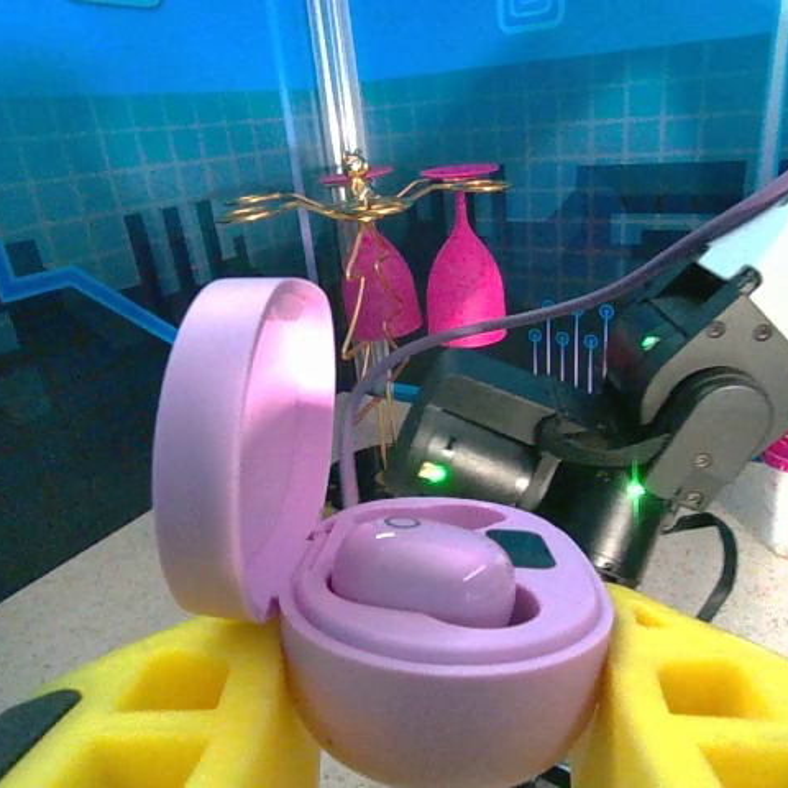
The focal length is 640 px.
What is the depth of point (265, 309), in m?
0.065
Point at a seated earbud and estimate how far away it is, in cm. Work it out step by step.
Position in the image: (442, 570)
Opposite edges: (338, 549), (514, 588)
Size in the image = sqrt((514 - 338)^2 + (588 - 549)^2) = 180 px
Real size: about 2.0 cm
Depth = focal length * real size / size in the image = 640 * 2.0 / 180 = 7.1 cm
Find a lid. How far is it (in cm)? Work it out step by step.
Position in the image: (248, 320)
Opposite edges: (227, 616), (258, 279)
Size in the image = sqrt((258 - 227)^2 + (616 - 279)^2) = 338 px
Real size: about 3.5 cm
Depth = focal length * real size / size in the image = 640 * 3.5 / 338 = 6.6 cm
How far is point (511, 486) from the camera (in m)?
0.265
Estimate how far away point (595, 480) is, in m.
0.274
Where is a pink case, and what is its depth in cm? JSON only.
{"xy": [416, 698], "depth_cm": 5.9}
